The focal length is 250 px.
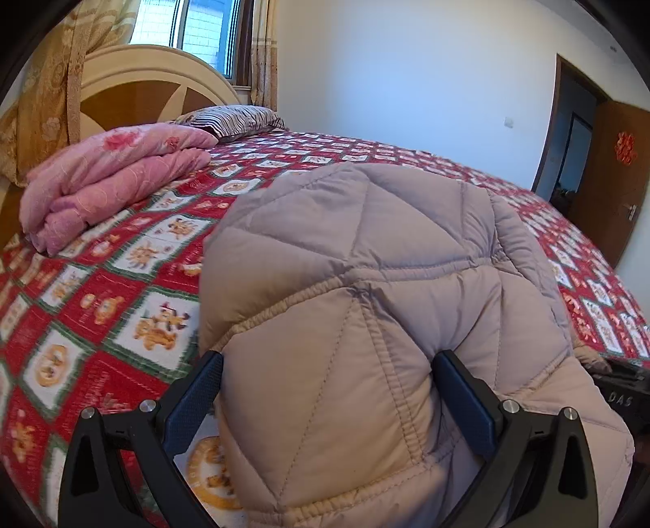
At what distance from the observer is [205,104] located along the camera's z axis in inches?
35.20

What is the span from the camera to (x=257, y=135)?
3.516ft

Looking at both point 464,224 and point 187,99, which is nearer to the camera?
point 464,224

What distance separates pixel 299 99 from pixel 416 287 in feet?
6.762

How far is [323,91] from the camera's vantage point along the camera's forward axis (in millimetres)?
1531

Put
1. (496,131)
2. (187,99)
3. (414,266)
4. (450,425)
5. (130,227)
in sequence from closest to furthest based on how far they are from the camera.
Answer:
1. (450,425)
2. (414,266)
3. (130,227)
4. (187,99)
5. (496,131)

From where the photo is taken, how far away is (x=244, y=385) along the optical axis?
3.69 inches

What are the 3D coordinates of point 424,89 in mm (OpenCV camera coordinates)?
(739, -1461, 1408)

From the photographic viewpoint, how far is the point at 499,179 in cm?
104.9

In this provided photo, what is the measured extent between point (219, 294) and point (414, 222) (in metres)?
0.111

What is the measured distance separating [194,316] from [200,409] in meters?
0.122

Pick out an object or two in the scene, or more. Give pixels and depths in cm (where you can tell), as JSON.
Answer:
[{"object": "beige quilted puffer jacket", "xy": [365, 284], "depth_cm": 10.8}, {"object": "wooden headboard", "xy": [134, 90]}, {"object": "brown door", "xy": [609, 170]}, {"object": "folded pink quilt", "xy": [114, 178]}, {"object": "red patterned bedspread", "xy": [101, 292]}, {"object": "striped pillow", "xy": [235, 117], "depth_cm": 86.0}]

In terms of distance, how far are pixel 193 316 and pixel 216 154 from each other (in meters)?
0.714

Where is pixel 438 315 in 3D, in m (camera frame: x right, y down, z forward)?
(0.050, 0.016, 0.106)

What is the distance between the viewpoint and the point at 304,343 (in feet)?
0.318

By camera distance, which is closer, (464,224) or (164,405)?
(164,405)

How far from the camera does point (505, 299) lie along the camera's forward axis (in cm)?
11.4

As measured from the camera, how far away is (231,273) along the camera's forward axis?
122mm
